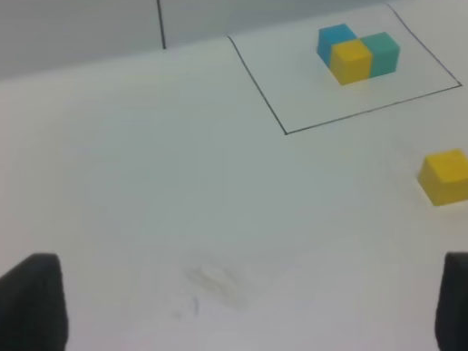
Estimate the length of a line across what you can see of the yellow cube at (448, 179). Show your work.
Real size ≈ 5.0 cm
Opposite edges: (442, 151), (454, 202)
Size in the image = √((454 - 442)² + (202 - 151)²) = 52 px
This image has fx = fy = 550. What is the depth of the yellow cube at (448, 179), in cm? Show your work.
Depth = focal length × real size / size in the image = 550 × 5.0 / 52 = 52.9 cm
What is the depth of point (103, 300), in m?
0.486
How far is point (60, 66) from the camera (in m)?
0.751
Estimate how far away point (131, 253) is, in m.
0.519
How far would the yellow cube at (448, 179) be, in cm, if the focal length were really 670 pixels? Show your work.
Depth = focal length × real size / size in the image = 670 × 5.0 / 52 = 64.4 cm
